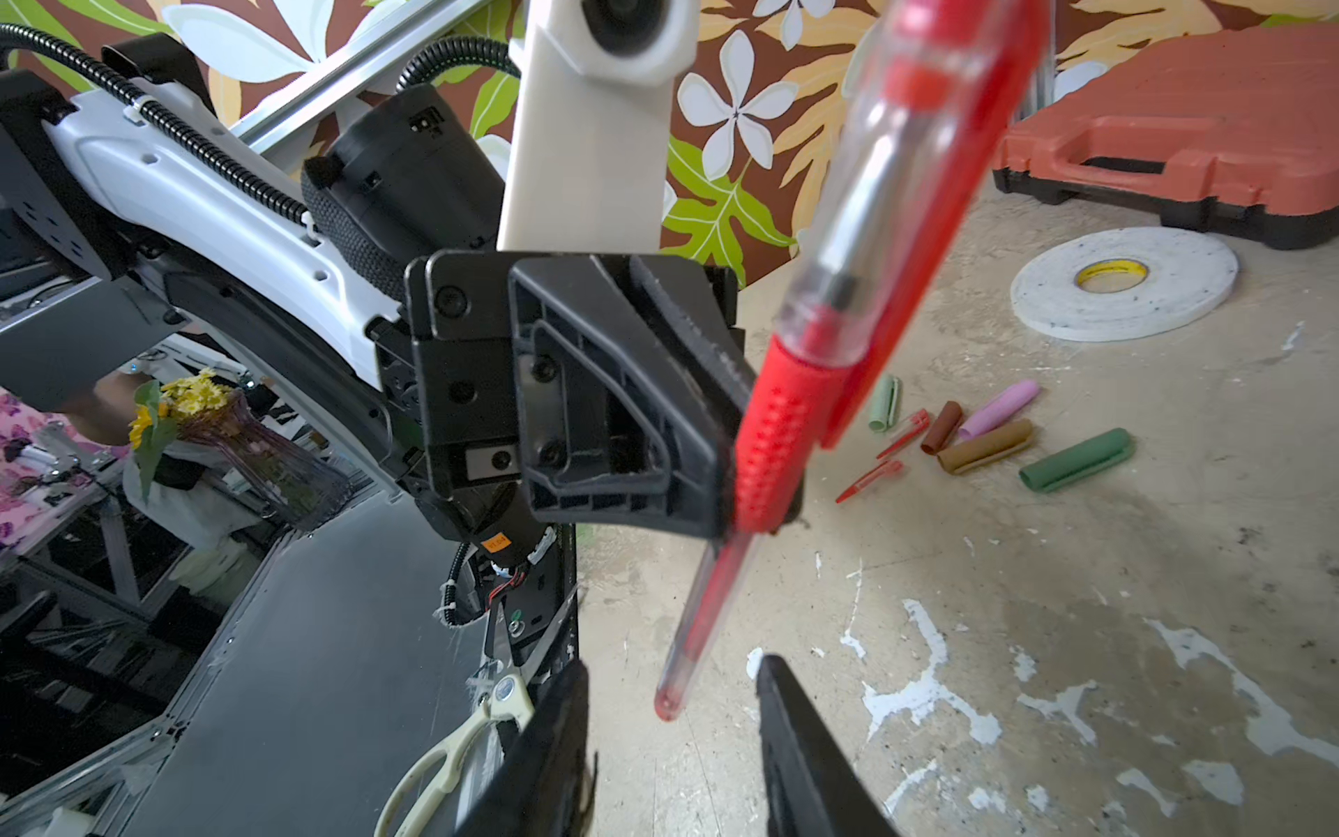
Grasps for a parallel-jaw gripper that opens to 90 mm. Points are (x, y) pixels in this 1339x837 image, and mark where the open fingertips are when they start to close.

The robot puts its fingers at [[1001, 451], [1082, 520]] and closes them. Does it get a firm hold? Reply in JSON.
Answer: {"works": false, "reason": "blocked"}

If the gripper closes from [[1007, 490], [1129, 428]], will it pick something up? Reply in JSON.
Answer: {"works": true}

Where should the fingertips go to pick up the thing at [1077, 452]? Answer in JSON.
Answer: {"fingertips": [[1014, 495], [1142, 439]]}

